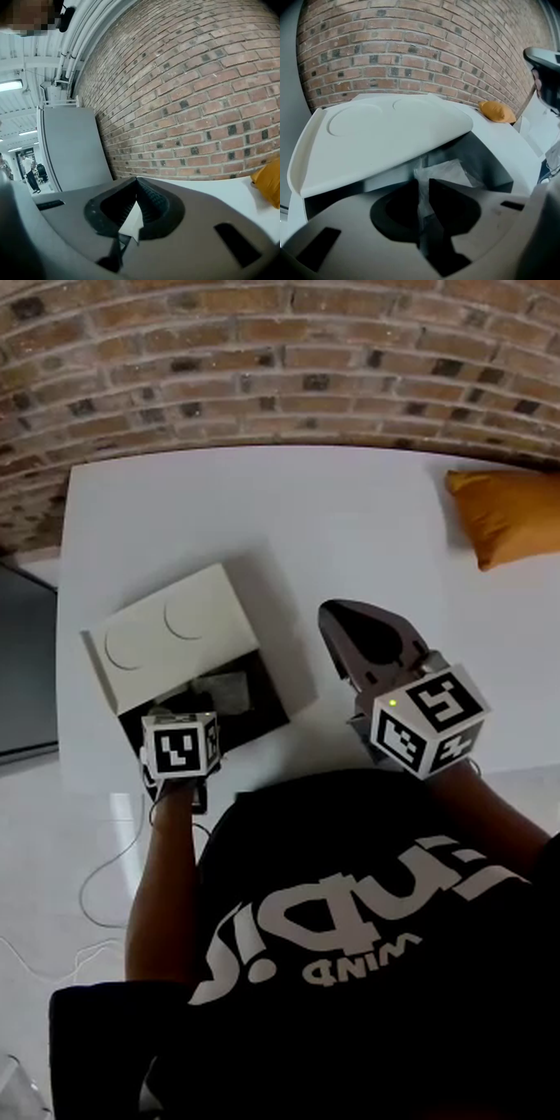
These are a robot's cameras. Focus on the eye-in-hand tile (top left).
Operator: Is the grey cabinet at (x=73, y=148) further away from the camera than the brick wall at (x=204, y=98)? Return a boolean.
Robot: true
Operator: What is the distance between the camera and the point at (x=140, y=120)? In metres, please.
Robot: 0.541 m
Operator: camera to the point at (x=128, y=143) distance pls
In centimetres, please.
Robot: 65.8 cm
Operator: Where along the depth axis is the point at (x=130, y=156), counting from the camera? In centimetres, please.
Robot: 67.5 cm
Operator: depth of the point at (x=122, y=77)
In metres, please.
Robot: 0.551 m
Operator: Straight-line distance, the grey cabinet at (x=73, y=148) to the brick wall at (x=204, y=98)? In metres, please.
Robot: 0.959 m
